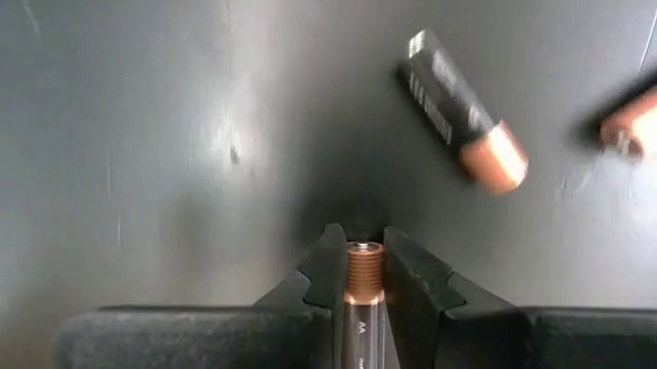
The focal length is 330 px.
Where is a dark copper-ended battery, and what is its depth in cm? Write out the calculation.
Position in the image: (491, 154)
Endpoints: (408, 48), (517, 186)
Span in pixels = √((517 − 408)² + (186 − 48)²) = 176 px
Real span ≈ 5.6 cm
Depth = focal length × real span ÷ span in pixels = 330 × 5.6 ÷ 176 = 10.5 cm
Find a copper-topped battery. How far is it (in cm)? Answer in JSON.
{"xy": [363, 293], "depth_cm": 9.8}
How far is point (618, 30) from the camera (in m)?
0.107
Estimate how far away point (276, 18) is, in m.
0.104
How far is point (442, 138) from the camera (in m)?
0.112
